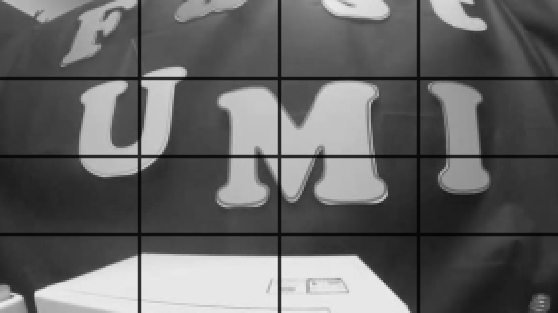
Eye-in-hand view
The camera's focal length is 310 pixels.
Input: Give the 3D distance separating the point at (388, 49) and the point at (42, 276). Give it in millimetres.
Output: 1071 millimetres.
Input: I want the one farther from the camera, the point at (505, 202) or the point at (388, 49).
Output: The point at (388, 49).
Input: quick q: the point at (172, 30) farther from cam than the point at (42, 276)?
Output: Yes.
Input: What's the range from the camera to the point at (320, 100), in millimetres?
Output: 627 millimetres.
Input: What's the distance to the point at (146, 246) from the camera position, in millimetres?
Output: 585 millimetres.
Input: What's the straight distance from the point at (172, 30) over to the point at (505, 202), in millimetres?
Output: 951 millimetres.
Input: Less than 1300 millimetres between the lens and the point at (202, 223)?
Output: Yes.
